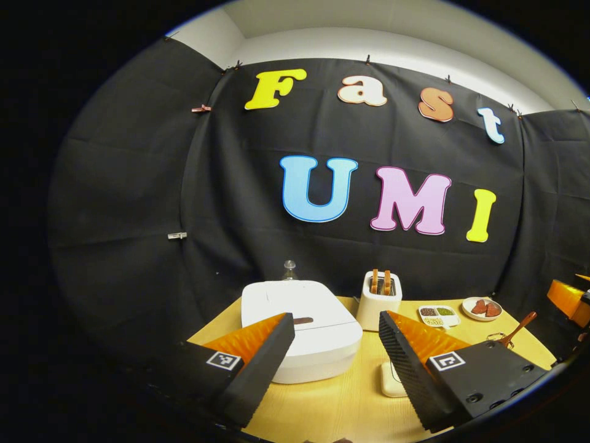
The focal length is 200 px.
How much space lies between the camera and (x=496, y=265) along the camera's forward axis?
598 millimetres

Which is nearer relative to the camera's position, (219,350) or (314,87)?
(219,350)

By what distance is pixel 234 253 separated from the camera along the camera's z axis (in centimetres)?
91.4

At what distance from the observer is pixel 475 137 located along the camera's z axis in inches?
22.33

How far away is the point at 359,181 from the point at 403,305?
622 mm

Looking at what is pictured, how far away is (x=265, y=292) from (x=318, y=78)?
3.556 ft

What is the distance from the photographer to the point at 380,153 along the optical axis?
729mm

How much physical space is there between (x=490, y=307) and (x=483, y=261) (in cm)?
31.0

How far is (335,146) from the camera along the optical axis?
2.551 ft

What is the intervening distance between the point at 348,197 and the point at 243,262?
0.594 meters

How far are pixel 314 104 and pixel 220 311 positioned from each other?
1283mm

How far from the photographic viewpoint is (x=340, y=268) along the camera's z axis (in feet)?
2.672

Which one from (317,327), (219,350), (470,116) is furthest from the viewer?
(470,116)

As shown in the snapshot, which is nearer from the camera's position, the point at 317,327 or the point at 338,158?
the point at 317,327

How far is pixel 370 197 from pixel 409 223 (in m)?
0.214

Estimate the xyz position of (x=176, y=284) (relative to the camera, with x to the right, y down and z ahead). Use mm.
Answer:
(-619, 346, 819)

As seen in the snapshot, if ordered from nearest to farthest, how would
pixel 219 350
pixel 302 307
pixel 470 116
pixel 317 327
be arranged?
pixel 219 350 → pixel 317 327 → pixel 302 307 → pixel 470 116

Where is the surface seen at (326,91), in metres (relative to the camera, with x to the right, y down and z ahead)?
(0.113, -0.715, 0.753)

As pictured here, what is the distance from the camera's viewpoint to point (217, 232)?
918mm

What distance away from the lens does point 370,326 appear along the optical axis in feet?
1.630

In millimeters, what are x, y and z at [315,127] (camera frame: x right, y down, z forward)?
(73, -477, 788)

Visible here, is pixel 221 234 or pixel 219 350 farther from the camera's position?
pixel 221 234

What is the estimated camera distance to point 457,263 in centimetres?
67.4
